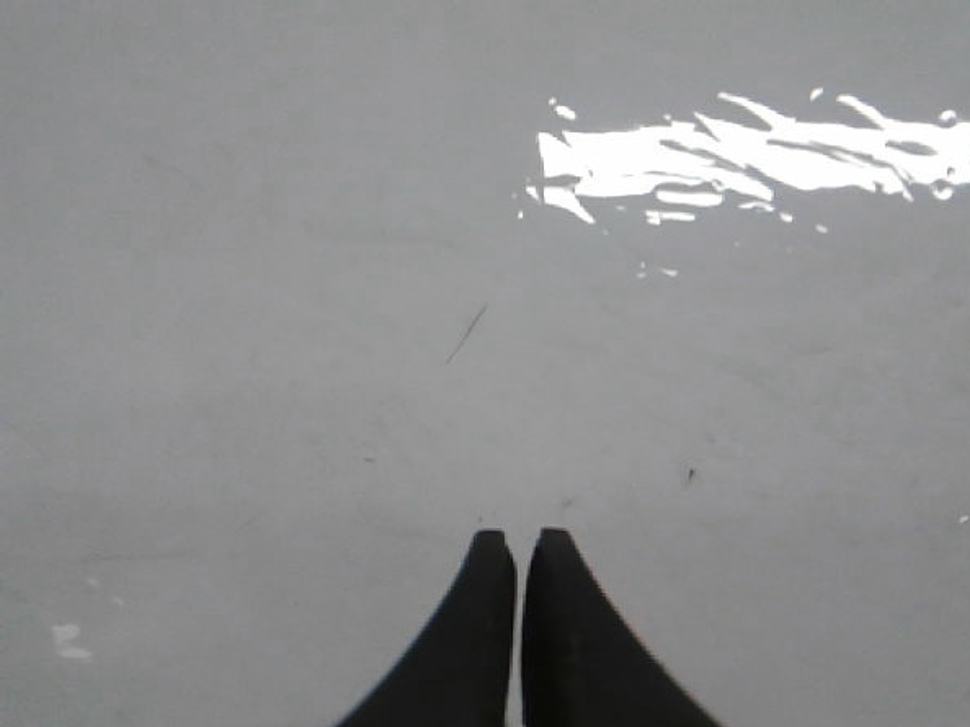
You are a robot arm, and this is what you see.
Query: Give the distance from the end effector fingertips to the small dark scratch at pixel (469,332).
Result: The Euclidean distance from the gripper fingertips to the small dark scratch at pixel (469,332) is 9.7 cm.
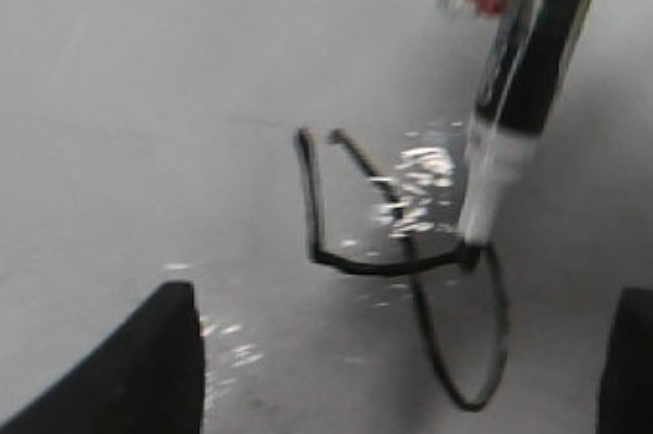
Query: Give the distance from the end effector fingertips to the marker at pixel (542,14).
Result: The Euclidean distance from the gripper fingertips to the marker at pixel (542,14) is 7.1 cm.
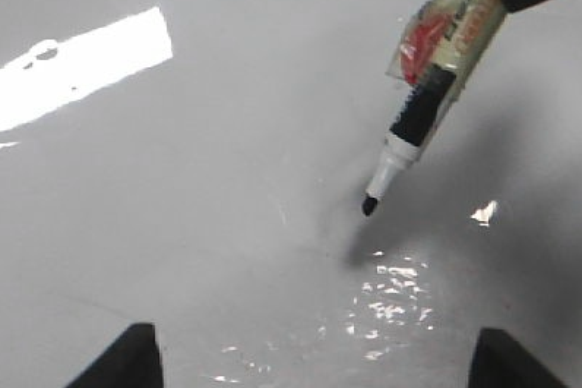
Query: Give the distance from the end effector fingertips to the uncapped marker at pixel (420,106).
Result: The Euclidean distance from the gripper fingertips to the uncapped marker at pixel (420,106) is 14.2 cm.
